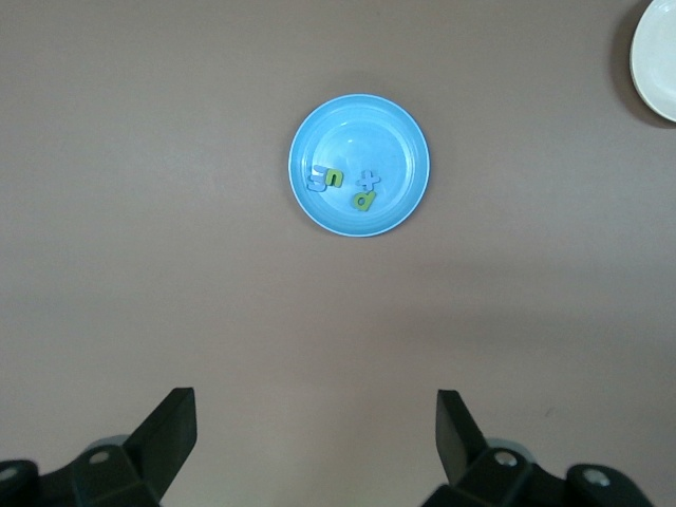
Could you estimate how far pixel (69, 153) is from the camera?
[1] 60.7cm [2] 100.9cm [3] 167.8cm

1

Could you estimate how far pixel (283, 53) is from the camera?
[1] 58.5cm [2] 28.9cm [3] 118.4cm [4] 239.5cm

1

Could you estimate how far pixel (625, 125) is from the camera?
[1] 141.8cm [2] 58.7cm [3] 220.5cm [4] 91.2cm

2

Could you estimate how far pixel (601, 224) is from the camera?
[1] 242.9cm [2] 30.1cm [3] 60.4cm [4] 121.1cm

3

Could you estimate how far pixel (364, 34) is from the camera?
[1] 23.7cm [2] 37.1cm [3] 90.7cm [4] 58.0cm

4

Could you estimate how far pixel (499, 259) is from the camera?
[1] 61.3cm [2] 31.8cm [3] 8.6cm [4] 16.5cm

1

